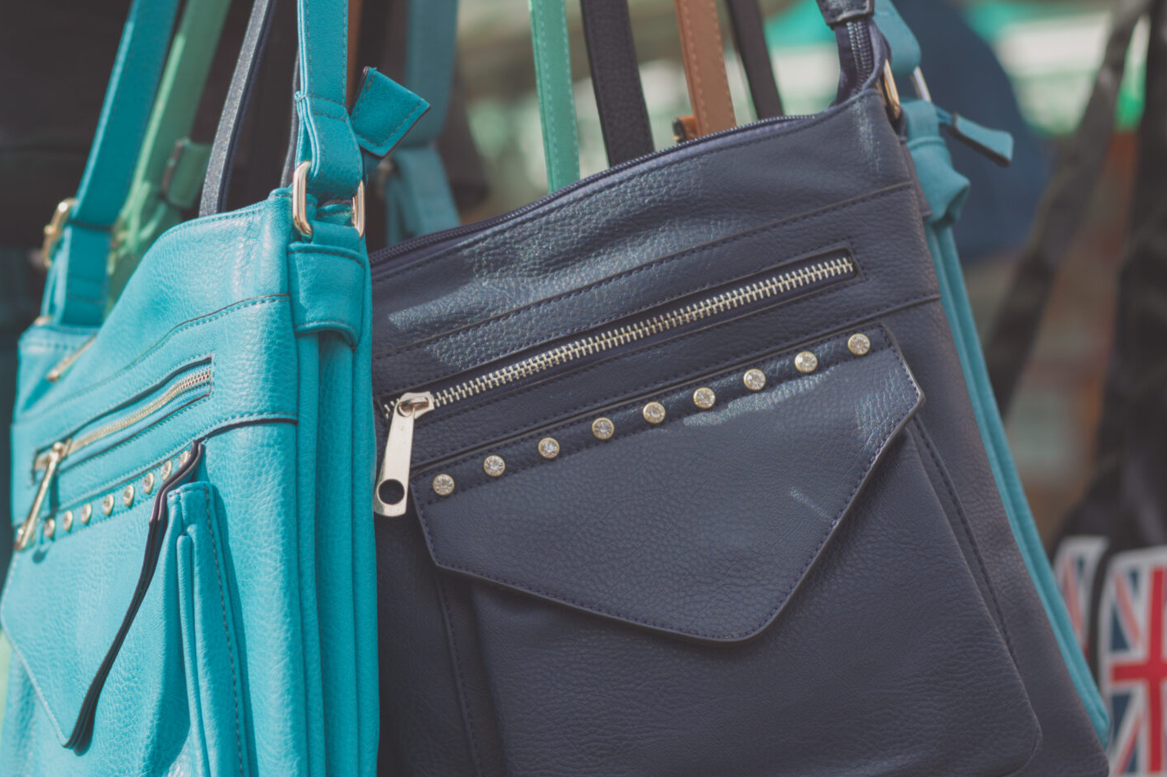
### What's the camera depth reading for the spot at (x=880, y=323)? (in centimetres) Just the number.
68.9

### Less than 100 centimeters from the camera: is that where the front pocket @ (x=720, y=623) is?
yes

### How far does the spot at (x=899, y=408) lie from the point of view of this shot? (in centimetres) Just the number.
67.5

